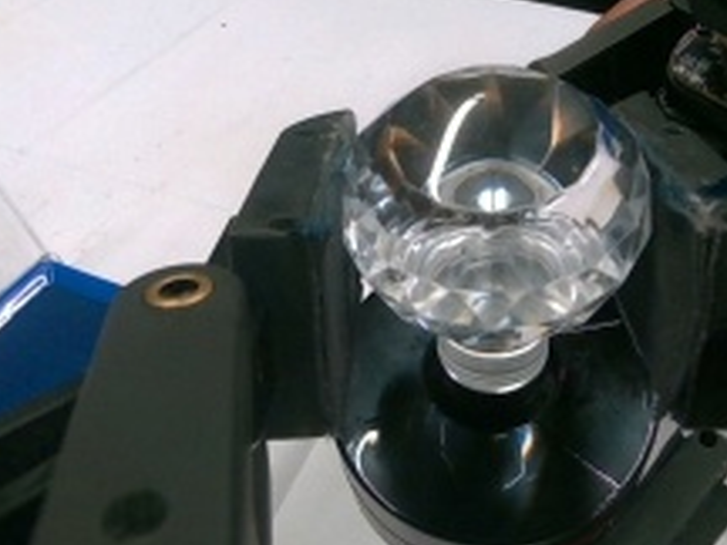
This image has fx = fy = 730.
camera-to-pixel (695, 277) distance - 2.9in
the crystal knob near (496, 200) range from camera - 3.0in
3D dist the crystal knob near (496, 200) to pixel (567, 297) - 0.5in
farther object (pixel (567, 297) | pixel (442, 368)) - pixel (442, 368)
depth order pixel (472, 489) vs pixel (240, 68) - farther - pixel (240, 68)
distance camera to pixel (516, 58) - 17.0in
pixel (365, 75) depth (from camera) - 16.2in
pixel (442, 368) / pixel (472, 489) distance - 0.7in
